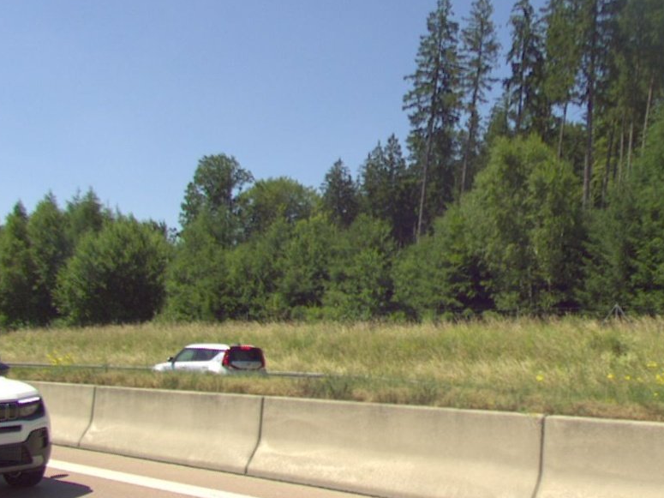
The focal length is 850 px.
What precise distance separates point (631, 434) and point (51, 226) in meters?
78.3

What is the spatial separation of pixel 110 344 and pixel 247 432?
5032 centimetres

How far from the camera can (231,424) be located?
9458 millimetres

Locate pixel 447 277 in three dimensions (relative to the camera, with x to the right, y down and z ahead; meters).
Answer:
(6.55, 1.56, 47.86)

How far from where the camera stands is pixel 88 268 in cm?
6840

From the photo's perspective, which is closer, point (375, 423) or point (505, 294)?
point (375, 423)

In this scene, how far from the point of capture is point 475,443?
7.11 metres

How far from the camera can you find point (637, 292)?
37.9 metres

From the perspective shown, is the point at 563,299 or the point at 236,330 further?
the point at 236,330

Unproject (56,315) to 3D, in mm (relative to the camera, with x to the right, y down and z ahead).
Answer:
(-24266, 5815, 77333)

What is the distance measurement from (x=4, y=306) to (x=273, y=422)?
242 feet

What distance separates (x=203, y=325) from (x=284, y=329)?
40.8 feet

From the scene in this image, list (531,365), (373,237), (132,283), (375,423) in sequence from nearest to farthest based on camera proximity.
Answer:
(375,423) < (531,365) < (373,237) < (132,283)

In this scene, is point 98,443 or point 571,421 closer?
point 571,421

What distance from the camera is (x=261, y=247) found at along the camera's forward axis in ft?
245

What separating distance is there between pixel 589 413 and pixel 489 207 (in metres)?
38.5

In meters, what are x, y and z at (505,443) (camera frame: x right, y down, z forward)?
(1.44, 1.57, 6.92)

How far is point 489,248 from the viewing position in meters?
47.9

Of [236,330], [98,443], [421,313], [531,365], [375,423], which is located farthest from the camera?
[236,330]

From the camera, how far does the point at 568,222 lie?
142 feet

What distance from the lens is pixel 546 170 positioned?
43531 mm

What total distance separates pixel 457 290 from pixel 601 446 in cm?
4117

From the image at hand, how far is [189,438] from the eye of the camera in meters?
9.95
